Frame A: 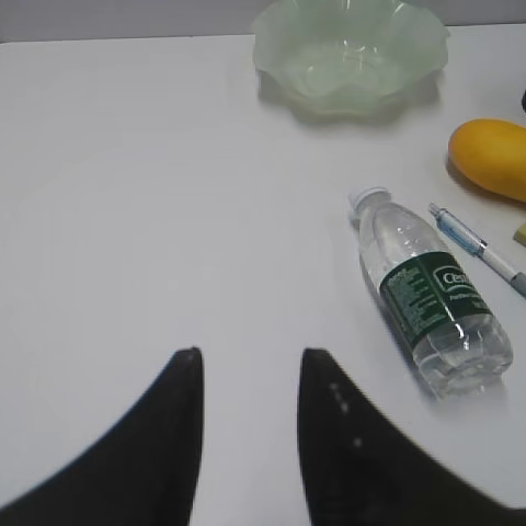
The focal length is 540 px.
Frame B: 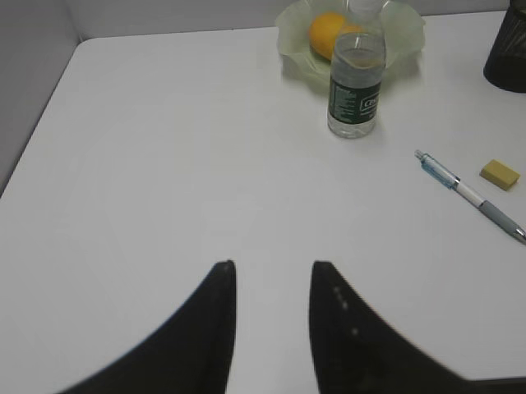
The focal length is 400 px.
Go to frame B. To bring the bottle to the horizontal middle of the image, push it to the left.
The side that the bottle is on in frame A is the right.
